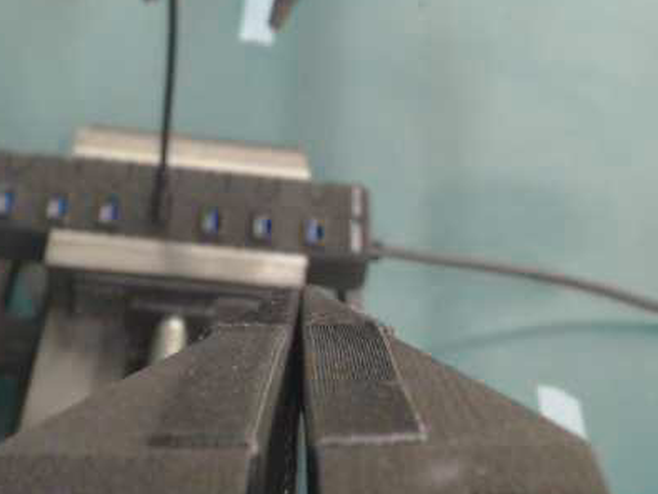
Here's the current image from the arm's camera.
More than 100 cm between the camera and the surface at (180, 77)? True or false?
false
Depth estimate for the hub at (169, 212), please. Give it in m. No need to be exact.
0.42
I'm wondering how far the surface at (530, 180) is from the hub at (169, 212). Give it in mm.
213
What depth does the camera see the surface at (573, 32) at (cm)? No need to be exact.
65
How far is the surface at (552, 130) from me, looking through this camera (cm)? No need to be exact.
58
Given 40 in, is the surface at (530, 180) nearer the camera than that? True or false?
true
